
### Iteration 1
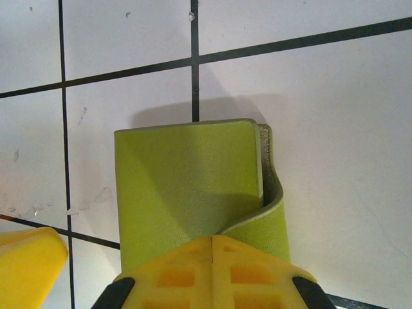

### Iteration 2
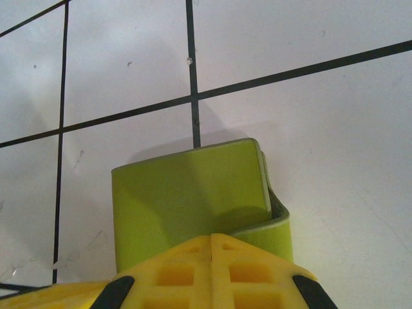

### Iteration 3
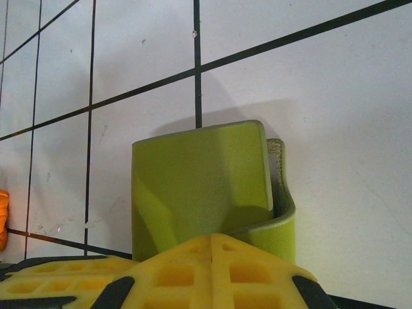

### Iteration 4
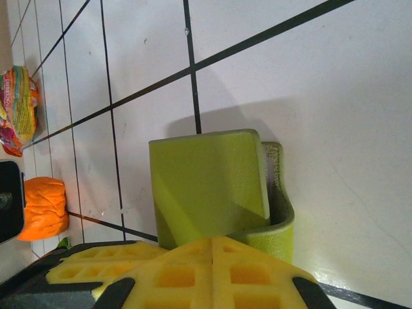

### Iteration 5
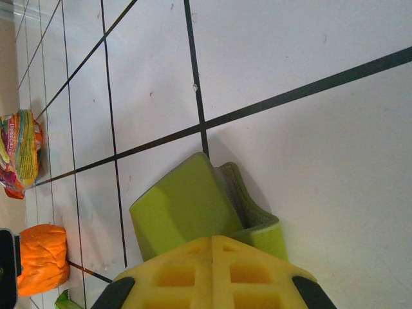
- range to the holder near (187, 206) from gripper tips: 0.023 m
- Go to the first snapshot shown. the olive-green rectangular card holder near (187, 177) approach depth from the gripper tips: 0.024 m
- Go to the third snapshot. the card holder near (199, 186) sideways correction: left 0.005 m
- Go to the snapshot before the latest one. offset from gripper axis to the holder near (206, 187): left 0.002 m, up 0.012 m
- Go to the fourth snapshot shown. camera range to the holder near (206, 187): 0.109 m
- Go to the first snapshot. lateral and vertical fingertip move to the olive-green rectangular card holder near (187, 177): left 0.010 m, up 0.017 m
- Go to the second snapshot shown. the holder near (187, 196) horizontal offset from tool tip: left 0.009 m
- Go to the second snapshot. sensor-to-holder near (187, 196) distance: 0.099 m
